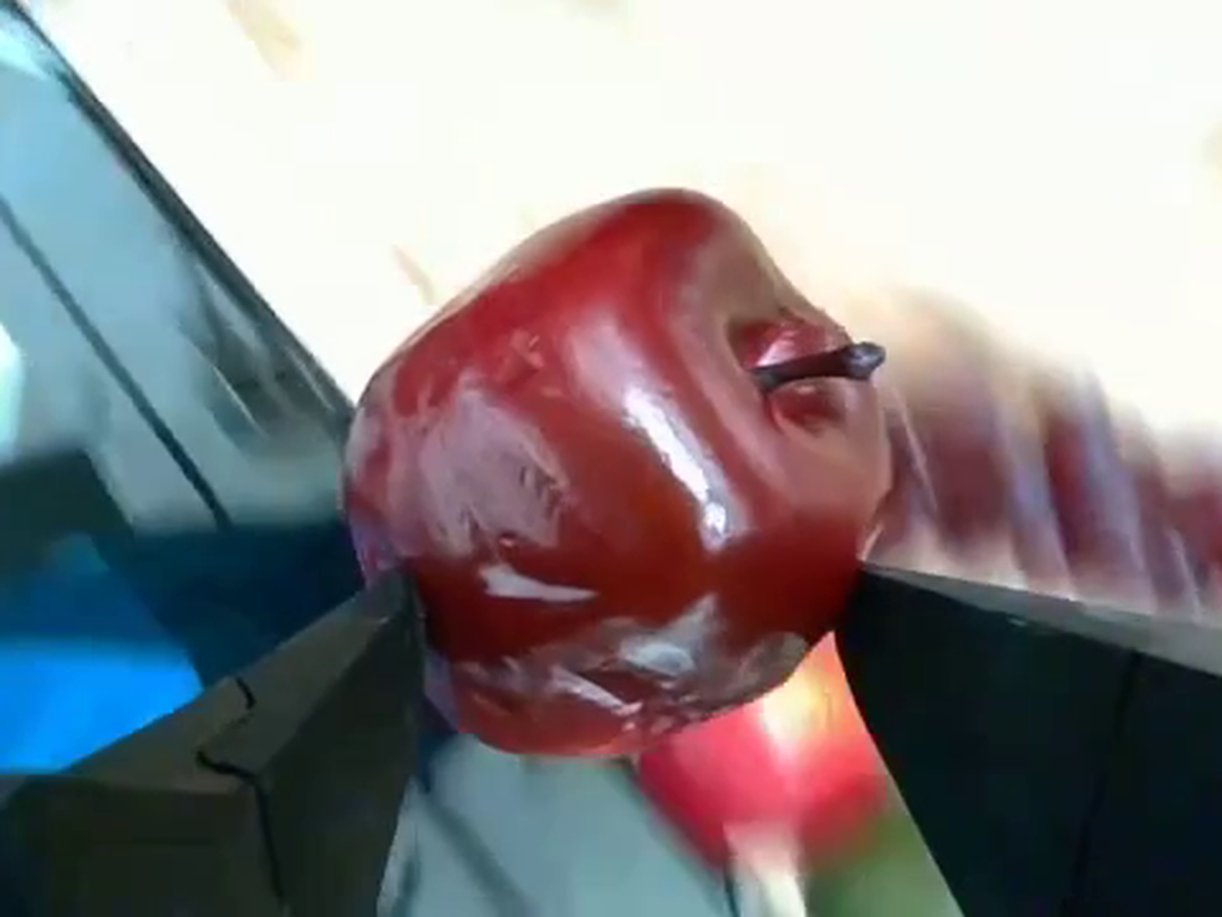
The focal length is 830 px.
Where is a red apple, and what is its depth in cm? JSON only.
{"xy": [614, 472], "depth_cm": 9.6}
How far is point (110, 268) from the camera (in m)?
0.549
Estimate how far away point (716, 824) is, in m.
0.276
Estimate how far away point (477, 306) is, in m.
0.105
